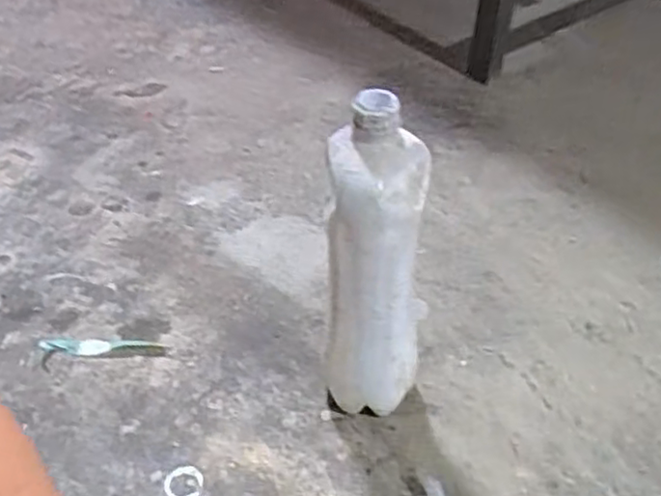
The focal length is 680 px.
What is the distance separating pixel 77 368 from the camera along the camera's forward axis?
0.621 metres

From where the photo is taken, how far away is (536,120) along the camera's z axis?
1031mm

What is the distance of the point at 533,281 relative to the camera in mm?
707

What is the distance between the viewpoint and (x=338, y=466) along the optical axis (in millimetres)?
558

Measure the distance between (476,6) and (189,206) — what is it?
58.4 centimetres

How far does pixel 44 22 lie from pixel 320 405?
2.764ft

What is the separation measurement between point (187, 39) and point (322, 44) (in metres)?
0.254

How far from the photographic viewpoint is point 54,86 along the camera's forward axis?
0.965m

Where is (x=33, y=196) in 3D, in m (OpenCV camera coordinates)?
(-0.335, -0.058, 0.788)

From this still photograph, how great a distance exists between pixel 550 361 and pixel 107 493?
0.403 meters

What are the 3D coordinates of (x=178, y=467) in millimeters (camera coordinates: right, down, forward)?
(-121, 175, 551)

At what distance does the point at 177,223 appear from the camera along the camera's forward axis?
770 mm

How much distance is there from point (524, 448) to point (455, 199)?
332mm

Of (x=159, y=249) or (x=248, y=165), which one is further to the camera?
(x=248, y=165)

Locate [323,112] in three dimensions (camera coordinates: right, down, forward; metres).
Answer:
(-0.009, -0.185, 0.934)

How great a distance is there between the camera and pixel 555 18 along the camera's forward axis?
44.84 inches

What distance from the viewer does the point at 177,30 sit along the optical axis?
42.29 inches

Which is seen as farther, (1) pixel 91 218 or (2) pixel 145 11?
(2) pixel 145 11

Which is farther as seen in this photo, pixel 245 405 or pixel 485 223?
pixel 485 223

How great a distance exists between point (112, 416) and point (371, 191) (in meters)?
0.318

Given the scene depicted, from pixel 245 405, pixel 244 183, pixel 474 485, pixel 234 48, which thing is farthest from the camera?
pixel 234 48

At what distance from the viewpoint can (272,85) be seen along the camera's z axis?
3.249 ft

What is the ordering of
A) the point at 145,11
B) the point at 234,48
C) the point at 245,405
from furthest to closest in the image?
the point at 145,11
the point at 234,48
the point at 245,405
